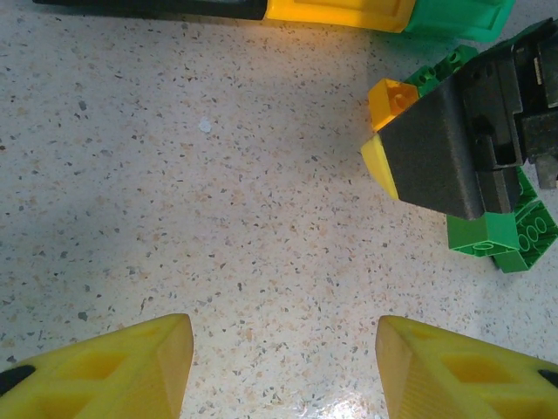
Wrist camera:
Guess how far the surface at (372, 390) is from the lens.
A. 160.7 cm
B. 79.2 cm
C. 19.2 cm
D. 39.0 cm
C
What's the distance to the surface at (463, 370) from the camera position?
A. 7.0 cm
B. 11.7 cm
A
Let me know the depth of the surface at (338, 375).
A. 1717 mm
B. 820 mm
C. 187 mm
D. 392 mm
C
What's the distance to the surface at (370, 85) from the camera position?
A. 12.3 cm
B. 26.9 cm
B
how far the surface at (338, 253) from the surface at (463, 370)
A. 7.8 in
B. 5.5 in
B
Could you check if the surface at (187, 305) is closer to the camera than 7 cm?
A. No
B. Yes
A
